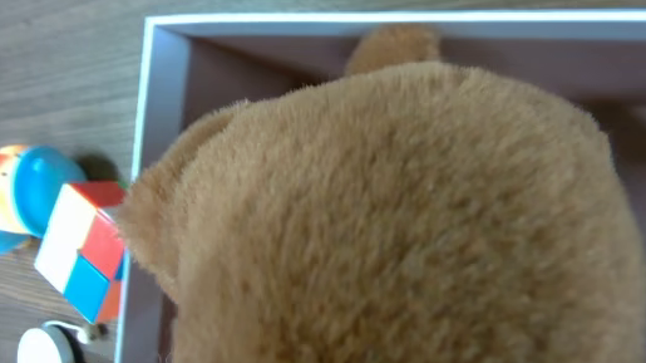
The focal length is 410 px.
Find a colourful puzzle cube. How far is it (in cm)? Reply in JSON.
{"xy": [82, 251], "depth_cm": 18.5}
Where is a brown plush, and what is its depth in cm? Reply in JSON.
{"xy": [376, 224], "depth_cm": 5.3}
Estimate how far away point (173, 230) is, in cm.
6.5
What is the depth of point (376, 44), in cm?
9.4
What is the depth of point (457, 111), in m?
0.060
